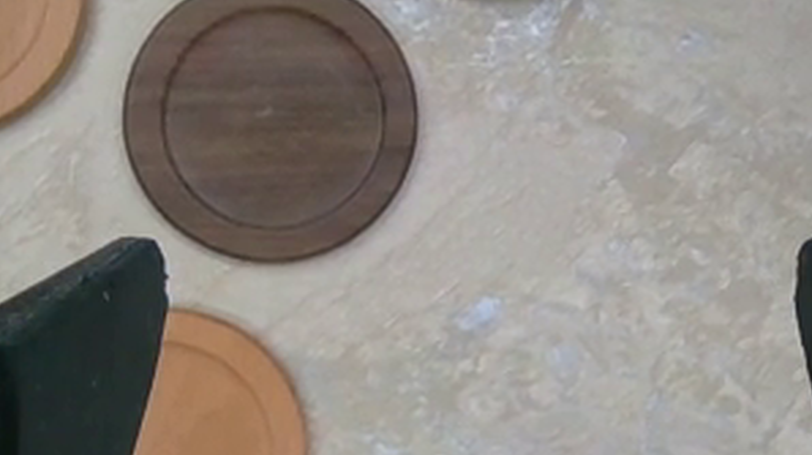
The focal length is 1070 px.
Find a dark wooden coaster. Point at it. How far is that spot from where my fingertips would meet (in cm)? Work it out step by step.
Where the fingertips would meet: at (478, 256), depth ≈ 15.0 cm
Dark wooden coaster: at (271, 115), depth ≈ 33.4 cm
Forward = object depth − fingertip depth = 33.4 − 15.0 = 18.4 cm
Right of the fingertips ≈ -6.6 cm
Down from the fingertips ≈ -2.4 cm
Straight-line distance = √(forward² + right² + down²) = √(18.4² + (-6.6)² + (-2.4)²) = 19.7 cm
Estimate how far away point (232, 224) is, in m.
0.33
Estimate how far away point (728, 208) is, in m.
0.37
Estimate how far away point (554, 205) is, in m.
0.36
